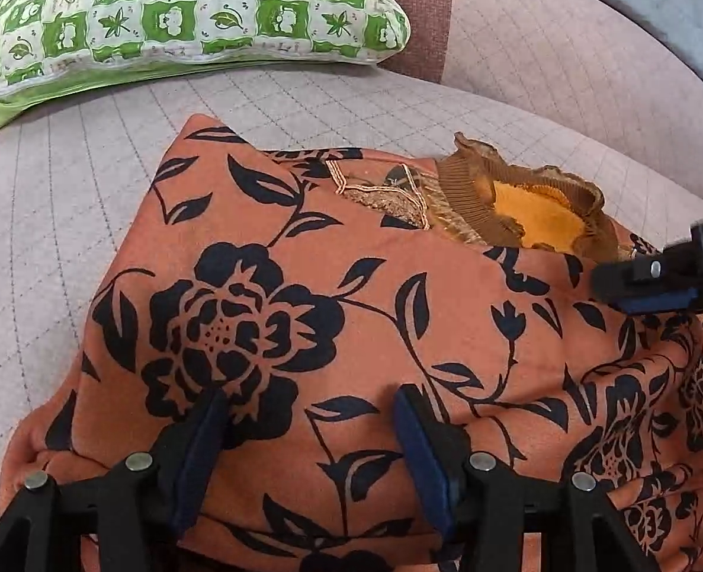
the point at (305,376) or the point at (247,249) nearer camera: the point at (305,376)
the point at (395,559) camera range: 8.7 cm
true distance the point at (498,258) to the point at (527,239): 4.7 cm
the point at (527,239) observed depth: 20.1 cm
